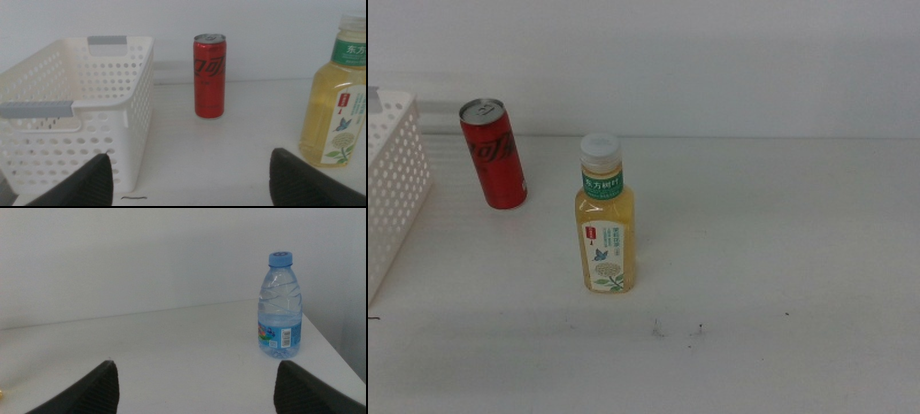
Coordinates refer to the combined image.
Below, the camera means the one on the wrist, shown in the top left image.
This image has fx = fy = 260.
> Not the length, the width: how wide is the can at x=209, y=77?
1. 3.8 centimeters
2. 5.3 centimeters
2.
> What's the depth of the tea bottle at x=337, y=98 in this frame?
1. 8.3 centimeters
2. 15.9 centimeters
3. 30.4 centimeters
3.
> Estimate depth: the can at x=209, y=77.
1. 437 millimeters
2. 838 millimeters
1.
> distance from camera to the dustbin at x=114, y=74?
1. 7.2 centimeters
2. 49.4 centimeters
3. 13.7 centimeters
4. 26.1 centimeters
2.
